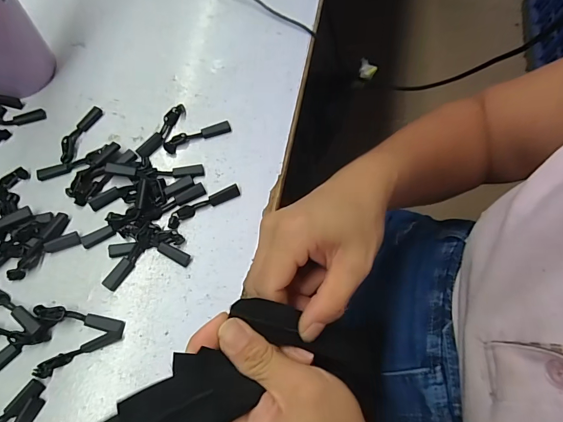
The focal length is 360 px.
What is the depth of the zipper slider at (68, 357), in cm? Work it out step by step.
Edges: (33, 376), (121, 330)
Physical span ≈ 6.5 cm
Span in the image = √((121 - 33)² + (376 - 330)²) = 99 px
Distance from the camera = focal length × physical span / span in the image = 360 × 6.5 / 99 = 23.6 cm
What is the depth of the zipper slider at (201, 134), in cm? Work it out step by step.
Edges: (164, 148), (229, 123)
Physical span ≈ 5.7 cm
Span in the image = √((229 - 164)² + (148 - 123)²) = 70 px
Distance from the camera = focal length × physical span / span in the image = 360 × 5.7 / 70 = 29.3 cm
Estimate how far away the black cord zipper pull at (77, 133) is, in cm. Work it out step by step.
Edges: (97, 106), (60, 161)
Physical span ≈ 5.3 cm
Span in the image = √((97 - 60)² + (161 - 106)²) = 66 px
Distance from the camera = focal length × physical span / span in the image = 360 × 5.3 / 66 = 28.9 cm
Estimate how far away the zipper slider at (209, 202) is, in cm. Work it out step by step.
Edges: (167, 224), (238, 187)
Physical span ≈ 6.0 cm
Span in the image = √((238 - 167)² + (224 - 187)²) = 80 px
Distance from the camera = focal length × physical span / span in the image = 360 × 6.0 / 80 = 27.0 cm
